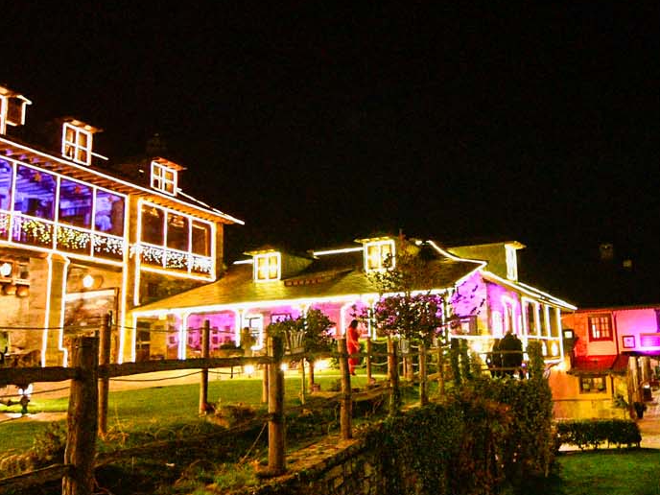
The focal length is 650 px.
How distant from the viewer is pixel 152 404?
43.2 ft

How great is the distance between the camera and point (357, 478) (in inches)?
293

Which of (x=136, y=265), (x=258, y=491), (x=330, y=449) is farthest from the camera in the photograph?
(x=136, y=265)

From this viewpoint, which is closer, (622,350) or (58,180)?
(58,180)

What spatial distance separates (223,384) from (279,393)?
1244 centimetres

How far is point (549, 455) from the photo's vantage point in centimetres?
1720

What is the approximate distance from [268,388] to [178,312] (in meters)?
19.7

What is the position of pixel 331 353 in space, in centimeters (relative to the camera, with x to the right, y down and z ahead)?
(8, 158, 992)

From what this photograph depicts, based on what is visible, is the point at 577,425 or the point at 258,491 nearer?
the point at 258,491

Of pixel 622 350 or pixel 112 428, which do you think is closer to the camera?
pixel 112 428

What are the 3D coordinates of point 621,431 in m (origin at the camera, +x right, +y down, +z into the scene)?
(9.37, 5.90, 19.89)

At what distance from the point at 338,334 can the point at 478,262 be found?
5.48 meters

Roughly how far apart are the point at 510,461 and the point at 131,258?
1617cm

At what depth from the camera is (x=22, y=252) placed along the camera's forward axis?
72.0ft

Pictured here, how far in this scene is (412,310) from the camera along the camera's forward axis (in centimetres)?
1540

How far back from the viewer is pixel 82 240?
23.4m

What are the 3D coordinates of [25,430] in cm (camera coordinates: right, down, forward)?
(-391, 240, 935)

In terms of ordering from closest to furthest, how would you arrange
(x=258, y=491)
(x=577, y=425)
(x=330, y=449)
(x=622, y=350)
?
(x=258, y=491), (x=330, y=449), (x=577, y=425), (x=622, y=350)

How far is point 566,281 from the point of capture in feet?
125

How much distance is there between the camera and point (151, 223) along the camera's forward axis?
89.6ft

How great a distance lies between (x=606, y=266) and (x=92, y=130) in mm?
28829

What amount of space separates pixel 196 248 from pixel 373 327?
14.6 meters

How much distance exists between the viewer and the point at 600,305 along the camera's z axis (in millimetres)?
34122
